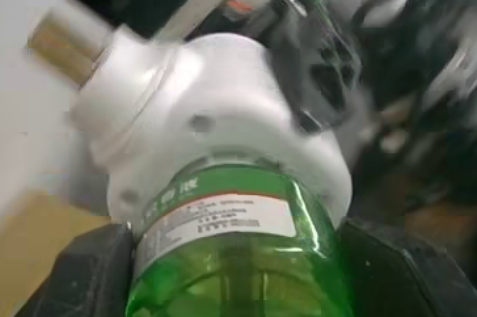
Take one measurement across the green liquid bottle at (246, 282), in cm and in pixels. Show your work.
True size ≈ 3.6 cm
Edges: (127, 307), (340, 263)
Size in pixels = sqrt((340 - 127)^2 + (307 - 263)^2) = 217 px
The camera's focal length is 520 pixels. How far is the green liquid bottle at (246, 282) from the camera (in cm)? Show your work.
Depth = focal length * true size / size in pixels = 520 * 3.6 / 217 = 8.6 cm
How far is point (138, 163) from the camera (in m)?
0.114
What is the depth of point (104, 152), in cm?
11.7
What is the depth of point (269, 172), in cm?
9.7
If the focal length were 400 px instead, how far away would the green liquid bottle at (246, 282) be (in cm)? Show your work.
Depth = focal length * true size / size in pixels = 400 * 3.6 / 217 = 6.6 cm
